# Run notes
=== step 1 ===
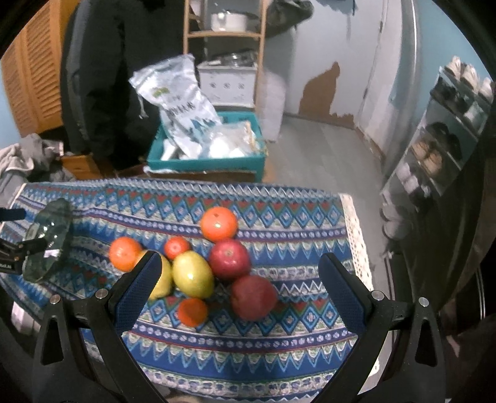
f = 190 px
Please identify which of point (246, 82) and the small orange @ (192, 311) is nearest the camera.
The small orange @ (192, 311)
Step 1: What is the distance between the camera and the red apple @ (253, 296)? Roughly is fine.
Approx. 23cm
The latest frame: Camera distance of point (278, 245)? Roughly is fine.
Approx. 35cm
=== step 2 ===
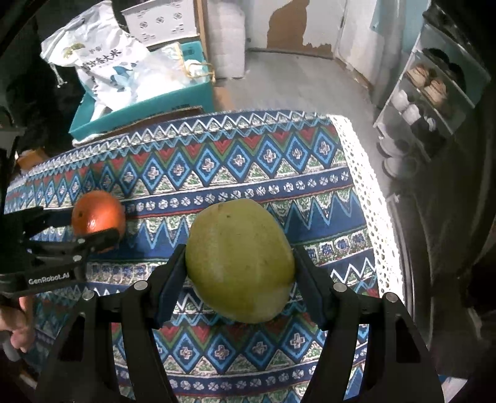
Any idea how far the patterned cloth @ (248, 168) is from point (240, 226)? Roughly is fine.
Approx. 14cm
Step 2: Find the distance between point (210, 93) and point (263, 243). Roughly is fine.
Approx. 35cm
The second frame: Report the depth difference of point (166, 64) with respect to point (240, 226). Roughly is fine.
Approx. 21cm
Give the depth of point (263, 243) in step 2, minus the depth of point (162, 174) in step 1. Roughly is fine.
-44cm
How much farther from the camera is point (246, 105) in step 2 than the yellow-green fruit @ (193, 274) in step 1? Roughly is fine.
56cm
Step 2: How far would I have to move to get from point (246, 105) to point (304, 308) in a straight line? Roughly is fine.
Approx. 87cm
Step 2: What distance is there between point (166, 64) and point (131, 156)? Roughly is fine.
Approx. 24cm
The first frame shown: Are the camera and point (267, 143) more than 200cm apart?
No
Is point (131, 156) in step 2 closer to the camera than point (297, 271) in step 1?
Yes
